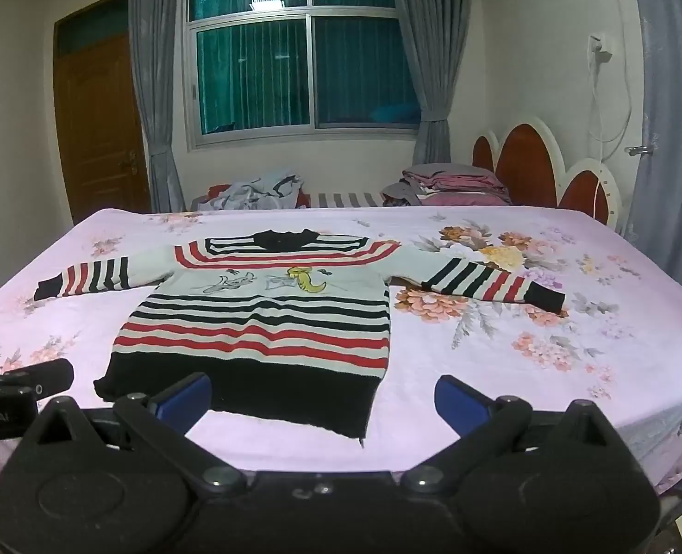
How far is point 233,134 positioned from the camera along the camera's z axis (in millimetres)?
2206

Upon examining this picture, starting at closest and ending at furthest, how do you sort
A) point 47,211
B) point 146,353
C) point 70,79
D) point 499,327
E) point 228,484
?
1. point 228,484
2. point 146,353
3. point 499,327
4. point 70,79
5. point 47,211

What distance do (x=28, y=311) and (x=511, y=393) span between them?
90.6 centimetres

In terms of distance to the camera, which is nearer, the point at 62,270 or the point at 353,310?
the point at 353,310

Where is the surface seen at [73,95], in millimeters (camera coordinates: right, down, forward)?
(-2065, -1487, 1822)

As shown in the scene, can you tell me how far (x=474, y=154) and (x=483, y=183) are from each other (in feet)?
2.913

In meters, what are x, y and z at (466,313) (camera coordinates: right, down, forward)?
(0.211, 0.059, 0.551)

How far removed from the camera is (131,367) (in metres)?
0.414

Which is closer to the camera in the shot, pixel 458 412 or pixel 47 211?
pixel 458 412

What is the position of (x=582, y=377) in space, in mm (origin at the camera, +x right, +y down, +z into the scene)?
(353, 139, 396)

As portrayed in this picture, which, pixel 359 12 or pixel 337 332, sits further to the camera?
pixel 359 12

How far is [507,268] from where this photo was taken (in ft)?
2.280

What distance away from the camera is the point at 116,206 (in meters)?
2.260

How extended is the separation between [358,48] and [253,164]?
3.701 ft

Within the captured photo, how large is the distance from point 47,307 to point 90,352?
254mm

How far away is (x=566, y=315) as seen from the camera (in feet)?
1.736

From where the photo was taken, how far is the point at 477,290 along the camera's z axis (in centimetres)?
61.0

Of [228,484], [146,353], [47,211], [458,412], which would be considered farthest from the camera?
[47,211]

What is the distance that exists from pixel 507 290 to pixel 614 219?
0.888 meters

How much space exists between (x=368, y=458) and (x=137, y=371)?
330 millimetres

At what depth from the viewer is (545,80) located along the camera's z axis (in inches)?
54.51

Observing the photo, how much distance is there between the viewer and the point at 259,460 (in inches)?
12.27

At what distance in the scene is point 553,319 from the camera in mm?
524
